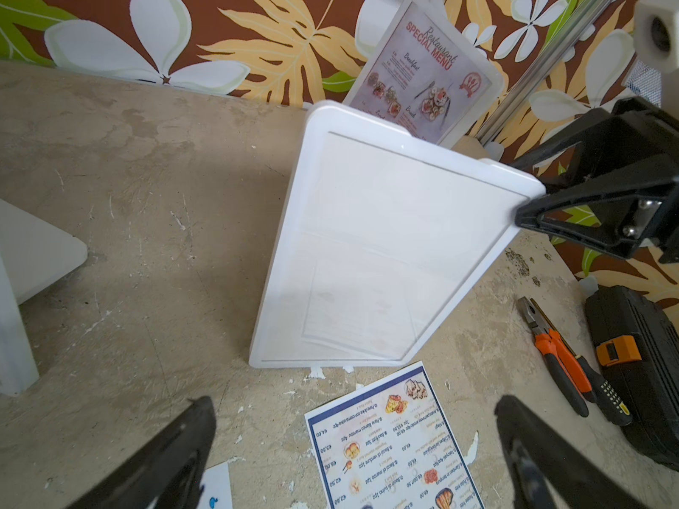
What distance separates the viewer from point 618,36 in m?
0.508

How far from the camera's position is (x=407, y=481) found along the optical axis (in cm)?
26.2

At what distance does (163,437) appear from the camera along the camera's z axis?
7.8 cm

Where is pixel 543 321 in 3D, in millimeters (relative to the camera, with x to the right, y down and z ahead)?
(317, 97, 419)

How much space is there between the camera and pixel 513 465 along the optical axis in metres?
0.083

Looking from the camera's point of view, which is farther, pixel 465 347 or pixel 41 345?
pixel 465 347

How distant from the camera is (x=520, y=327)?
419mm

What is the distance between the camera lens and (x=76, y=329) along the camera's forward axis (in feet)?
0.784

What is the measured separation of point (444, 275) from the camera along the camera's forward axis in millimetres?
220

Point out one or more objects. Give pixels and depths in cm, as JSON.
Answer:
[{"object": "pinkish SPECIAL MENU", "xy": [422, 74], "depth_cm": 34.0}, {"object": "table", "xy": [159, 255], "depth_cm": 28.9}]

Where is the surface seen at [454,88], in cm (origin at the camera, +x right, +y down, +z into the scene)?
(13.3, -17.9, 31.7)

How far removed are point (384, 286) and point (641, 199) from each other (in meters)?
0.166

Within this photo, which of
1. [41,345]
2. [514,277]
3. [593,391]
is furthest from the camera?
[514,277]

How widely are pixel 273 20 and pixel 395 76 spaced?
19.6 cm

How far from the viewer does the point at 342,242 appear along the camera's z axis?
0.609ft

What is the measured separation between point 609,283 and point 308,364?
662 millimetres

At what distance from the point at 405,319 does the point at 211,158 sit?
0.989 feet

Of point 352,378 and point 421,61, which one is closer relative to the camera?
point 352,378
